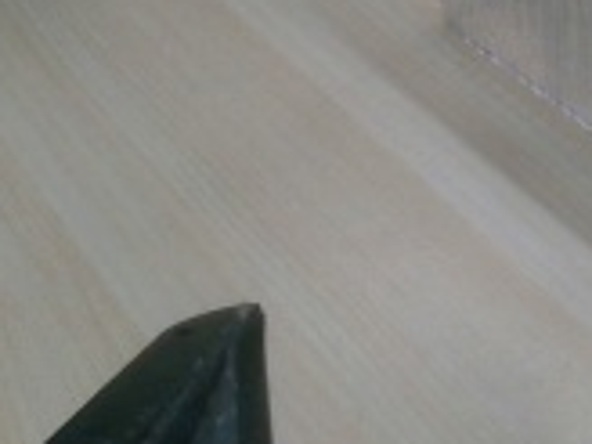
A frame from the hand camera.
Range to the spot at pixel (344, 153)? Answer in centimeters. I'd say 22.4 cm.
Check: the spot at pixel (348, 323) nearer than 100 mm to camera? Nope.
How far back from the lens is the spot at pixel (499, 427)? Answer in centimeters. Maybe 16.4 cm.
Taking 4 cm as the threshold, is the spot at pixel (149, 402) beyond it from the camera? Yep.
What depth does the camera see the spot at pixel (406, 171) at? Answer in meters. 0.215 m.
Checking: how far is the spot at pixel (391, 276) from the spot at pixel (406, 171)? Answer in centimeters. I get 3.4 cm.
